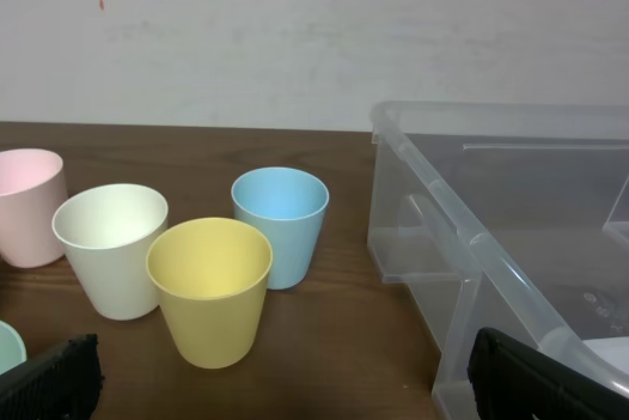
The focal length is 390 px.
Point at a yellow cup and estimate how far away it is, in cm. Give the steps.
Location: (209, 256)
Edges: (195, 221), (243, 355)
Size in the image = sqrt((243 - 195)^2 + (355 - 221)^2) = 142 px
True size: about 9.9 cm
Depth = focal length * true size / size in the image = 390 * 9.9 / 142 = 27.2 cm
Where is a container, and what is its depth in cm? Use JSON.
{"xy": [512, 229], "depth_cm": 41.4}
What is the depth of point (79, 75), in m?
0.550
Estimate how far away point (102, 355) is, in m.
0.273
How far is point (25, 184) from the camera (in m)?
0.335
